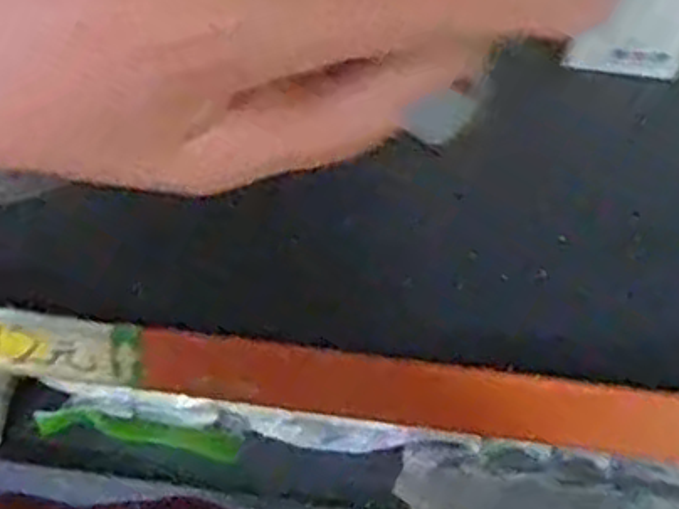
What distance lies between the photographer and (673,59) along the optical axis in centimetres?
59.7

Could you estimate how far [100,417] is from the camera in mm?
894

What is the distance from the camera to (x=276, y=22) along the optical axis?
17.5 cm

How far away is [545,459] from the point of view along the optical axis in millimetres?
823

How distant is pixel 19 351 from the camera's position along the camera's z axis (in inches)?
21.23

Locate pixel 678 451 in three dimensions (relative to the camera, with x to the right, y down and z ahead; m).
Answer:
(0.165, 0.096, 0.521)

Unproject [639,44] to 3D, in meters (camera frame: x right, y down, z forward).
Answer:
(0.164, -0.115, 0.594)

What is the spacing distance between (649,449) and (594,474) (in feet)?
1.035

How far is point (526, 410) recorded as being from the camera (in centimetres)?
53.2

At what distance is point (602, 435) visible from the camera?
0.527 metres

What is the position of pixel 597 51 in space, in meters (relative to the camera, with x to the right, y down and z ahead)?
(0.142, -0.112, 0.598)

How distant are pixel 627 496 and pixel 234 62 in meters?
0.732

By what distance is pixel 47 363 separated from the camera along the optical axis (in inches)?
21.38

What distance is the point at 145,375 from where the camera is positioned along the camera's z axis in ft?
1.762

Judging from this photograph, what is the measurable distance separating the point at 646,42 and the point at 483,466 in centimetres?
37.6
